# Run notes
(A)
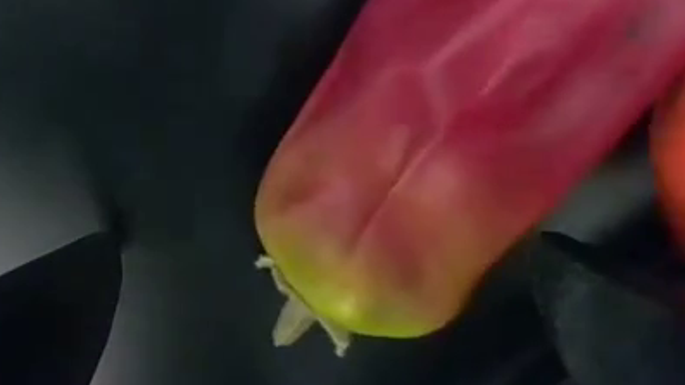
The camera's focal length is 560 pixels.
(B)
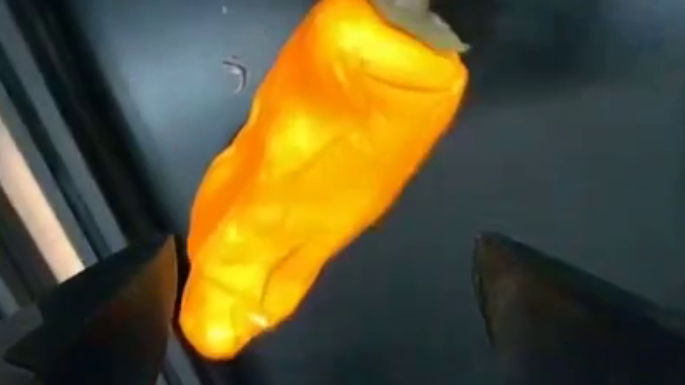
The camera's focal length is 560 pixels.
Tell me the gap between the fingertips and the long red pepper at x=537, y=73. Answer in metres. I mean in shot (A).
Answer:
0.051 m.
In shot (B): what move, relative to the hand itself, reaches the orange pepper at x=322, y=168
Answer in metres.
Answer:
Left: 0.002 m, up: 0.016 m, forward: 0.009 m.
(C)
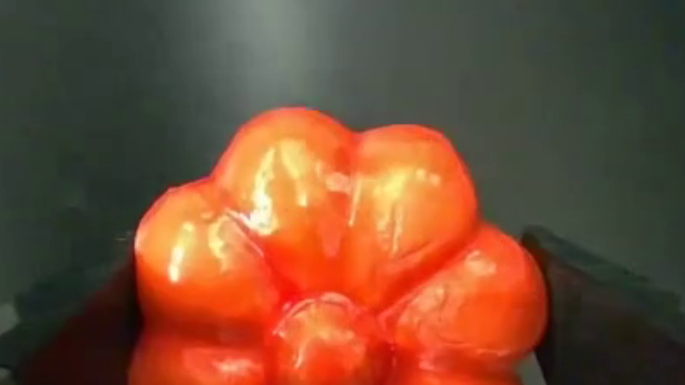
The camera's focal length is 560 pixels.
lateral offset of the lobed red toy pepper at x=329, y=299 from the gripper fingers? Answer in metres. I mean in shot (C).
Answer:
Left: 0.003 m.
